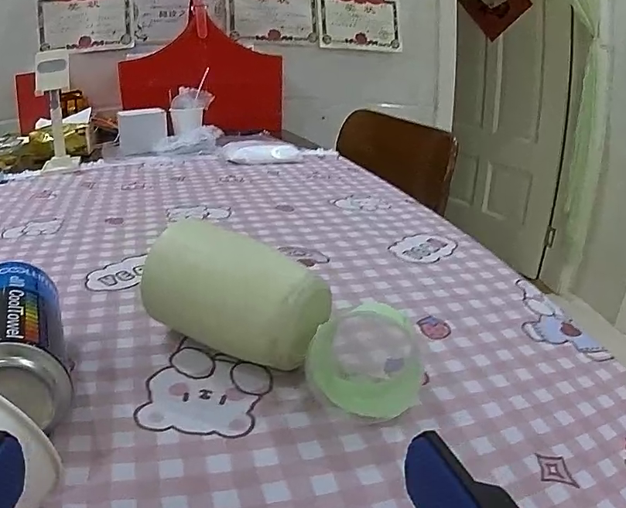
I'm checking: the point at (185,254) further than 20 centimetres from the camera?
yes
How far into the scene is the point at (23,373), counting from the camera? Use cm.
19.2 centimetres, roughly.
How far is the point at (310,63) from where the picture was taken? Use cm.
Its depth is about 139.5 centimetres.
